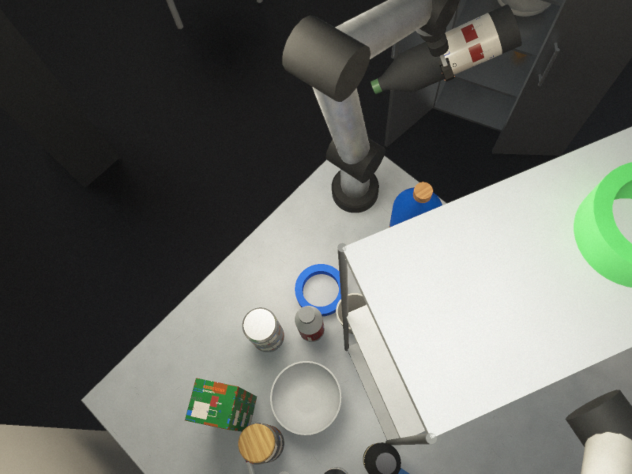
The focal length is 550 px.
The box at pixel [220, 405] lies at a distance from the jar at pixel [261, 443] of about 106 mm.
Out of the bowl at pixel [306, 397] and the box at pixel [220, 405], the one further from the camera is the bowl.
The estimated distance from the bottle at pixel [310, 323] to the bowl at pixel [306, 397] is 173 mm.
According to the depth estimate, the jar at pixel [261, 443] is 943 mm from the camera.
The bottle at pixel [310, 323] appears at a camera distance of 1015 mm.
